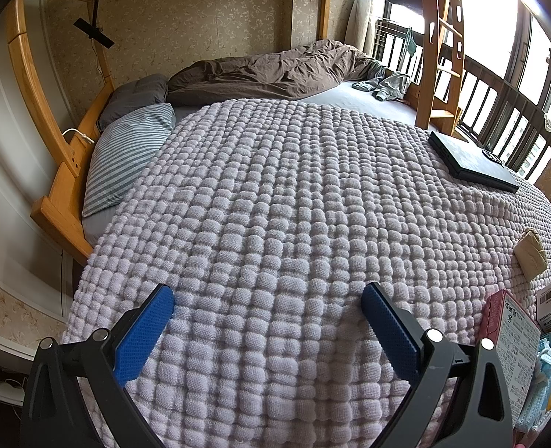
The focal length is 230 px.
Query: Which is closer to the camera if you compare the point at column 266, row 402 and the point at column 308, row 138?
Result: That's the point at column 266, row 402.
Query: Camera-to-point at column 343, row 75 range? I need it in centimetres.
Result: Depth: 142.1 cm.
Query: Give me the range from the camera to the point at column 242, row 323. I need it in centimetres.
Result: Roughly 9.9 cm from the viewpoint.
